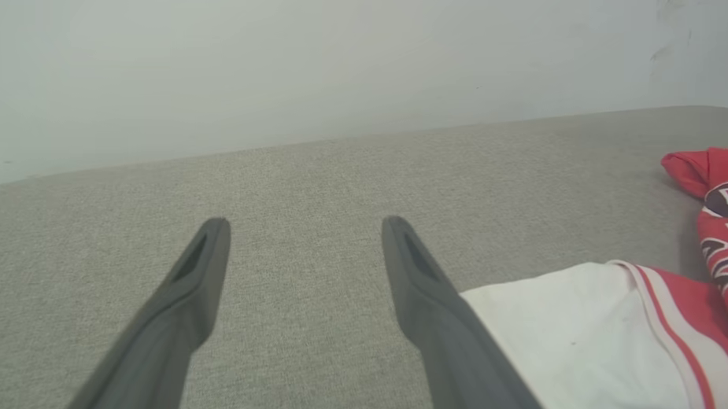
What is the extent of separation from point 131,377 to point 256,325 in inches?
6.28

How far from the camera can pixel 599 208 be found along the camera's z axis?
0.319 metres

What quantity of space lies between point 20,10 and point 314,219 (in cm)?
46.8

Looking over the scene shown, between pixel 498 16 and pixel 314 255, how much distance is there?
52.9 cm

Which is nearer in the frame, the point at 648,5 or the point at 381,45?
the point at 381,45

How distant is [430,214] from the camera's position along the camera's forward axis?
0.302 m

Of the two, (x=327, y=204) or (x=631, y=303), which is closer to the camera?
(x=631, y=303)

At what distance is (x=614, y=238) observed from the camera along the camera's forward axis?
0.947 feet

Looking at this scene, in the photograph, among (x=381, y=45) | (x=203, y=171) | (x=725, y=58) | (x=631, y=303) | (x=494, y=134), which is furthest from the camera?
(x=725, y=58)

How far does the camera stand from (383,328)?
215mm

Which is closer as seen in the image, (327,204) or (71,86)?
(327,204)

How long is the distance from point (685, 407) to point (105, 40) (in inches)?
24.64

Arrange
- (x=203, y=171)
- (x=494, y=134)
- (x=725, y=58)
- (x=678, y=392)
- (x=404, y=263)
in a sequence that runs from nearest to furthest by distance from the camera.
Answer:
(x=404, y=263)
(x=678, y=392)
(x=203, y=171)
(x=494, y=134)
(x=725, y=58)

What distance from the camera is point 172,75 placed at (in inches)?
19.84

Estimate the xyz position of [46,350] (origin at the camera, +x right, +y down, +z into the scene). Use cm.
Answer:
(-17.3, 8.0, 18.8)

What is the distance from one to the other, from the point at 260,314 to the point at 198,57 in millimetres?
425

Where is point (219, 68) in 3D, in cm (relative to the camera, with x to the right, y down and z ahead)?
(-20.2, -19.2, 51.9)

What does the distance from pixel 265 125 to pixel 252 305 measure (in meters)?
0.417

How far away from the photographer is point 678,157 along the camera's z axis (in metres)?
0.346

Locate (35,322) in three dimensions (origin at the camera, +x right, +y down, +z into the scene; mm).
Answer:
(-193, 70, 202)

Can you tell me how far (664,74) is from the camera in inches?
30.44

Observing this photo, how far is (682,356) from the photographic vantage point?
184 millimetres

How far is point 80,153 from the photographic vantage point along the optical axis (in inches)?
20.56
